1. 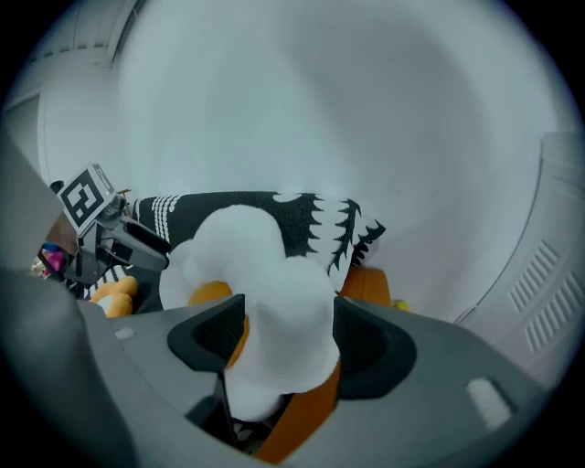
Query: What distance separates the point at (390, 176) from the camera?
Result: 158 millimetres
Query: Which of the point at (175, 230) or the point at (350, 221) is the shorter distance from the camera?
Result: the point at (350, 221)
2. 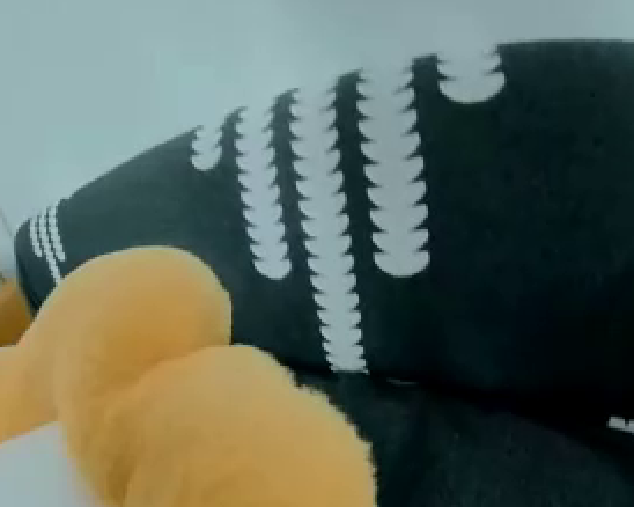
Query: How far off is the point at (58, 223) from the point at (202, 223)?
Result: 408 millimetres
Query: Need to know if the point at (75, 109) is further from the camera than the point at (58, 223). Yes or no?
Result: no
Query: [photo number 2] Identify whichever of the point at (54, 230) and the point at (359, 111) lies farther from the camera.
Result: the point at (54, 230)
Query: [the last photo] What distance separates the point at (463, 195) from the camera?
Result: 268 millimetres
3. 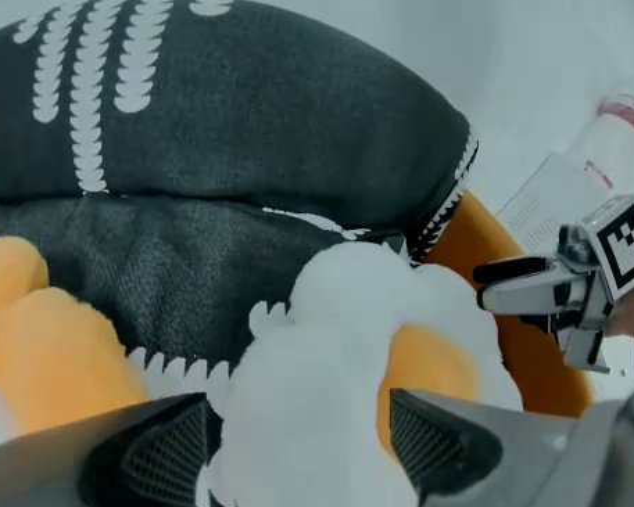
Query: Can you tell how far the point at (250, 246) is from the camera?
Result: 218 millimetres
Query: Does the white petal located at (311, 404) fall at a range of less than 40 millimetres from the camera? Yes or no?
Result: no
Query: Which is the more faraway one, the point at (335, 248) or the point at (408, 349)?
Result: the point at (335, 248)
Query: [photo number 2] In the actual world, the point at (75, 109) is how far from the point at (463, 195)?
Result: 585 millimetres
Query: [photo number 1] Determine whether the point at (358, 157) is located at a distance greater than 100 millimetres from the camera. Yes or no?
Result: yes
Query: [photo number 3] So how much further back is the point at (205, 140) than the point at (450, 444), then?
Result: 185 millimetres
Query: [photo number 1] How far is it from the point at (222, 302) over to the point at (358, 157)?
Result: 218 millimetres
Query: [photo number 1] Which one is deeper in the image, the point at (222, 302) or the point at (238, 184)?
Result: the point at (238, 184)
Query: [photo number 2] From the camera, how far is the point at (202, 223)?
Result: 402 millimetres
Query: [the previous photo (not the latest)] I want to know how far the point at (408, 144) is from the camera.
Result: 283 millimetres
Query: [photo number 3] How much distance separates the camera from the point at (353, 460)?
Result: 86 millimetres
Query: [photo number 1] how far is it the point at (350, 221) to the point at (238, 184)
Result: 234 millimetres
